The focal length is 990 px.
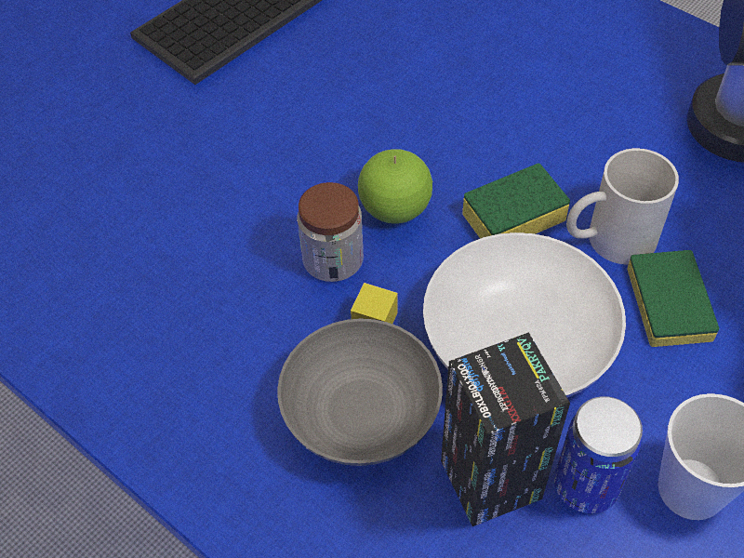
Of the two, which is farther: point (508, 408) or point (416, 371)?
point (416, 371)

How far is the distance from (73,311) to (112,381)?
0.104 m

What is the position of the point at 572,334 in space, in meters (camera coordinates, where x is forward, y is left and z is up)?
(1.021, -0.206, -0.057)

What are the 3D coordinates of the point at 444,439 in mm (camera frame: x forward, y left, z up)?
(904, -66, -146)

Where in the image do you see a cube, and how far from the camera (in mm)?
(375, 304), 1010 mm

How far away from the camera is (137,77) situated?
49.91 inches

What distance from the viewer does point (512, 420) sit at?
2.504 feet

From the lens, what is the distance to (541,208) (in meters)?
1.080

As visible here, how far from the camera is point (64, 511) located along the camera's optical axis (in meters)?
1.877

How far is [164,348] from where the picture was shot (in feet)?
3.375

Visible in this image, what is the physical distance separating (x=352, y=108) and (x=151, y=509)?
552mm

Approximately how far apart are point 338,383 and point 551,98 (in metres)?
0.480

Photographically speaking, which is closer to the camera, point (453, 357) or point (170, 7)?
point (453, 357)

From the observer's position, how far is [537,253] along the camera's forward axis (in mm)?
1048

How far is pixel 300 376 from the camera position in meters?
0.980

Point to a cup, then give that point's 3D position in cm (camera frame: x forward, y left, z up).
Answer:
(705, 452), at (92.4, -31.1, -16.2)

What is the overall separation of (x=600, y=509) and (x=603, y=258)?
0.299m

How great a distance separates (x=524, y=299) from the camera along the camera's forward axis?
104.9 cm

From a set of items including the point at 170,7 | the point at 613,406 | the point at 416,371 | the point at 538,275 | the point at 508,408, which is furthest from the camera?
the point at 170,7
